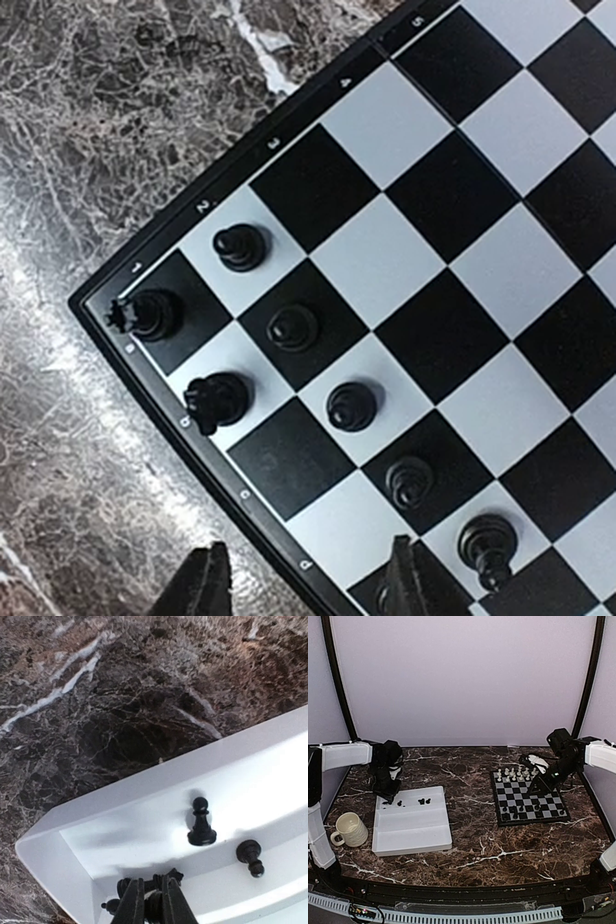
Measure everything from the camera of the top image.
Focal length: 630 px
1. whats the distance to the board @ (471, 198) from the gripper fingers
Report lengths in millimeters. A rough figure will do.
134
